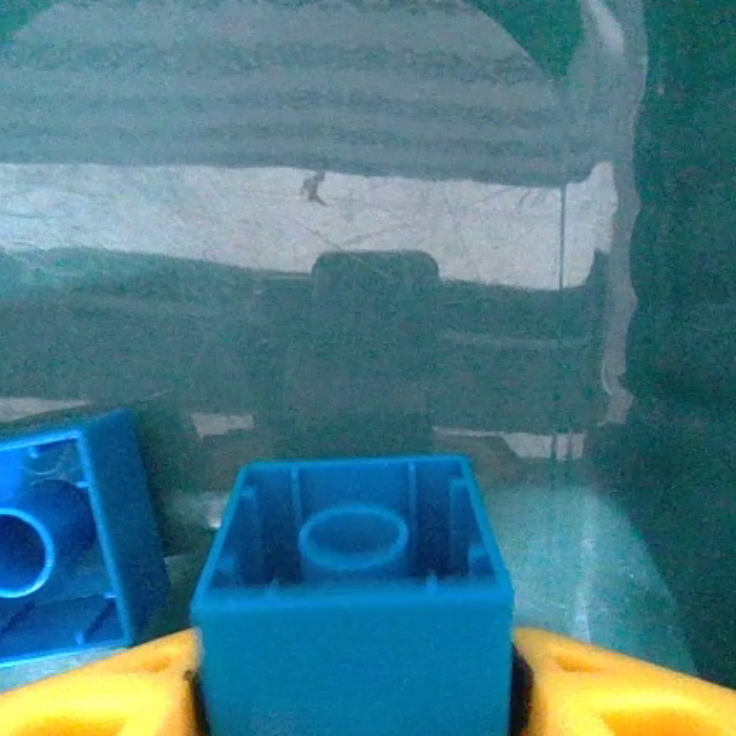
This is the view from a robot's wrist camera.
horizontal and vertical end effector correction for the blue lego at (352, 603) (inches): left: 0 / up: 1
